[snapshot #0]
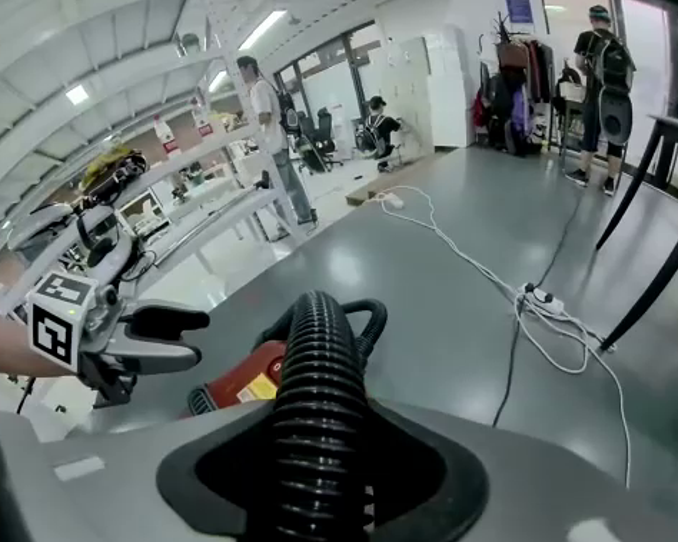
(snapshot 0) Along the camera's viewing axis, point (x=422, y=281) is 91.4 cm out.
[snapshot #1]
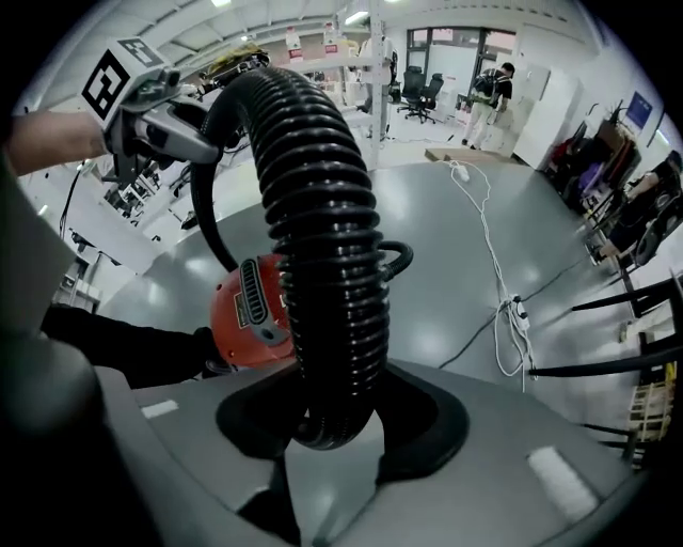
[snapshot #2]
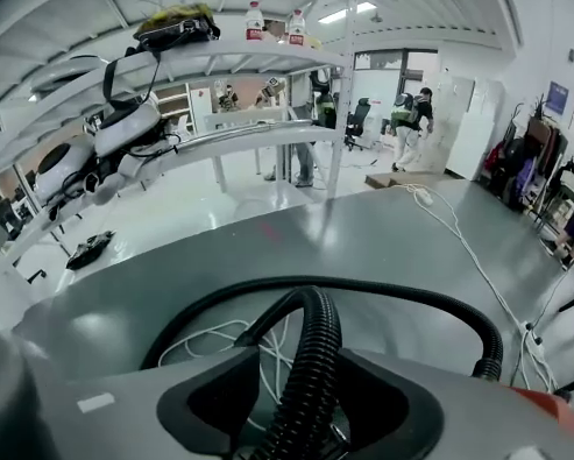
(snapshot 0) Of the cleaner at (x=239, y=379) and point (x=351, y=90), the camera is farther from point (x=351, y=90).
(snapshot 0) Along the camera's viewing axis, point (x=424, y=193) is 158.1 cm out.
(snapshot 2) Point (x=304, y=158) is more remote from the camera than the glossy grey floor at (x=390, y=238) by 97.8 cm.
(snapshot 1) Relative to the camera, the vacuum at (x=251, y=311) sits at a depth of 19.0 cm.
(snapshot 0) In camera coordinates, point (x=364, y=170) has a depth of 343.8 cm.
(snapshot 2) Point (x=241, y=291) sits 52.9 cm from the camera.
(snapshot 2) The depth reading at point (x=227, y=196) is 133.2 cm.
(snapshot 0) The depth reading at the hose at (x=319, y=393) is 8.4 cm.
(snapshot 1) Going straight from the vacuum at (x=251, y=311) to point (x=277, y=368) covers 13.9 cm.
